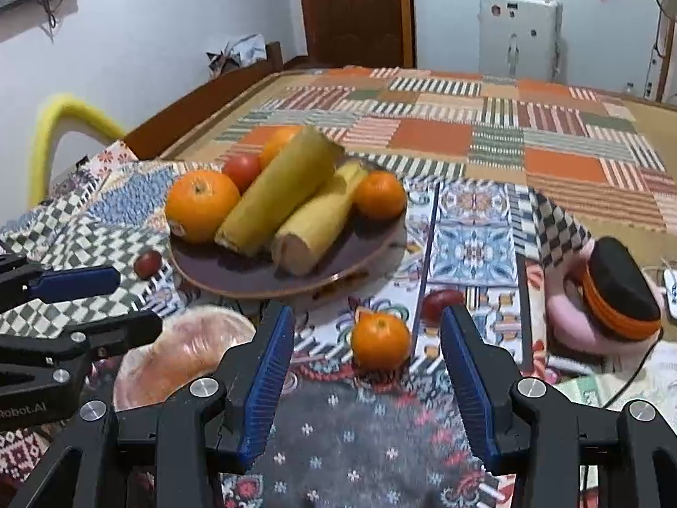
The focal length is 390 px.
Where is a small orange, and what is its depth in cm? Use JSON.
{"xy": [380, 341], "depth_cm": 19.9}
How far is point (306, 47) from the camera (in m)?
2.816
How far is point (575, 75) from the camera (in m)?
1.797
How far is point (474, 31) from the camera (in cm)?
187.3
